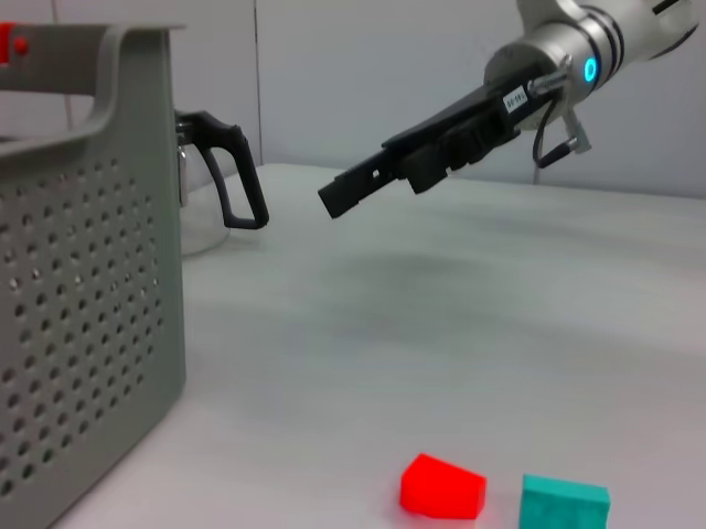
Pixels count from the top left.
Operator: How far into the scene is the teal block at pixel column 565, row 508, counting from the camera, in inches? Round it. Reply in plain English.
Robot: It's roughly 10 inches from the lens.
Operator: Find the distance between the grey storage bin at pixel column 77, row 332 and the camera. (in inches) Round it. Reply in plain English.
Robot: Roughly 11 inches.
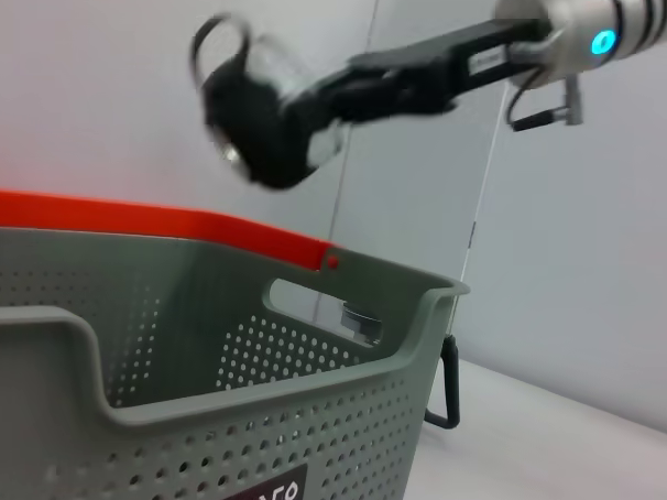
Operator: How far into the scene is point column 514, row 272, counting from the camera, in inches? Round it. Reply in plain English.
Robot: It's roughly 40 inches from the lens.
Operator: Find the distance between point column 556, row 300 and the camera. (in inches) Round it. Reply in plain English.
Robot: Roughly 38 inches.
